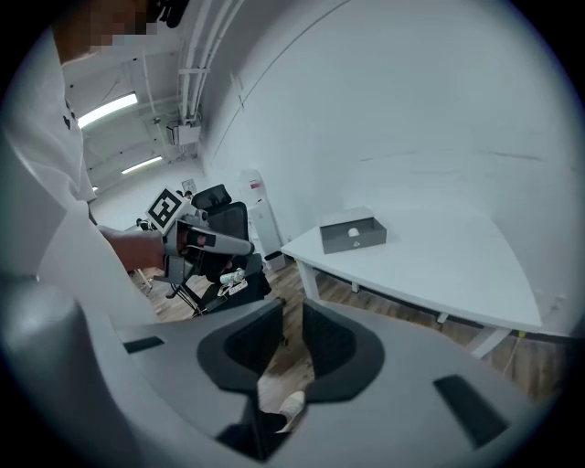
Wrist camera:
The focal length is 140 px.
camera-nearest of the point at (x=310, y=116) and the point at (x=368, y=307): the point at (x=310, y=116)
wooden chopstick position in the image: not in the image
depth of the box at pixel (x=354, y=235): 44.1 cm
